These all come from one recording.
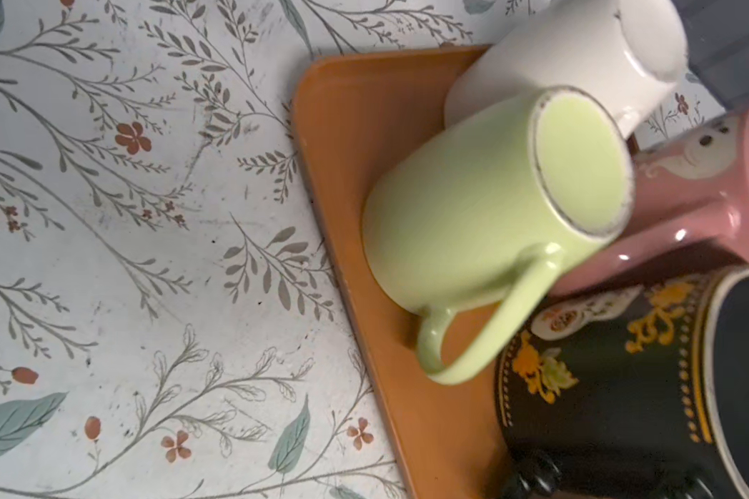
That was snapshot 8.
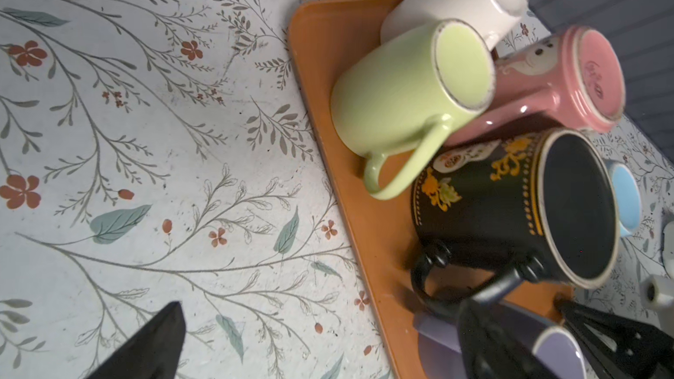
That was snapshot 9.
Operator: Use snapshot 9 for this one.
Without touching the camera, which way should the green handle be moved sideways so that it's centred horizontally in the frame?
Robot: Left.
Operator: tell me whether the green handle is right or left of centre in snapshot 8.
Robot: Right.
